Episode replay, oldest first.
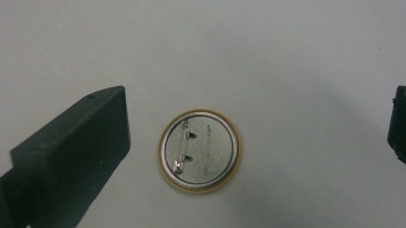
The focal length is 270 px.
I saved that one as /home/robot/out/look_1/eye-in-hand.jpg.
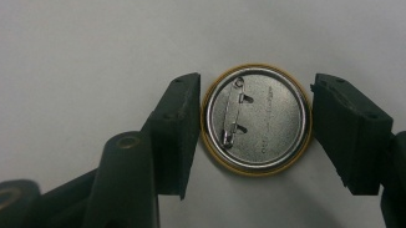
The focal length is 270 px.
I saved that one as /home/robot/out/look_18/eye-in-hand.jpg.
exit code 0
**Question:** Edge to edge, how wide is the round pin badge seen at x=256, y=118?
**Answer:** 38 mm

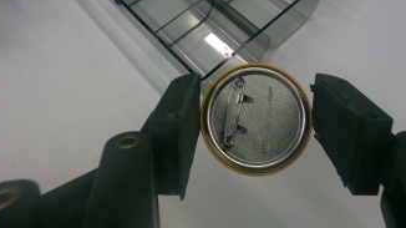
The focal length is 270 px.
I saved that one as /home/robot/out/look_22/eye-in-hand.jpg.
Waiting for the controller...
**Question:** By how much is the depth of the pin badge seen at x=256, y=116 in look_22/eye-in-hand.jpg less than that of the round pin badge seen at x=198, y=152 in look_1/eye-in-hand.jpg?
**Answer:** 50 mm

